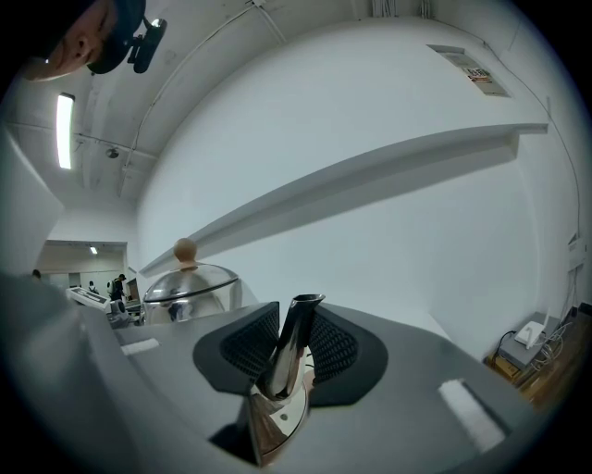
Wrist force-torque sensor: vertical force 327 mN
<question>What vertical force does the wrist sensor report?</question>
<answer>327 mN</answer>
<question>the depth at point (378, 149)? Roughly is fine.</question>
<answer>40 cm</answer>
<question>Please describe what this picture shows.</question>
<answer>A fisheye view of a white-walled room shows a shiny metal vessel with a wooden knob on its lid, a polished metal spout-like piece between two black textured pads, and part of a person's face at the upper left.</answer>
<question>What is the distance between the camera and point (252, 154)? Roughly is fine.</question>
<answer>60 cm</answer>
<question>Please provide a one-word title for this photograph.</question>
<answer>Metalware</answer>
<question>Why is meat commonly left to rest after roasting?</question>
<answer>Resting allows the meat to retain more of its juices when it is carved.</answer>
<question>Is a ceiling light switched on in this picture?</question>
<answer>Yes, it is.</answer>
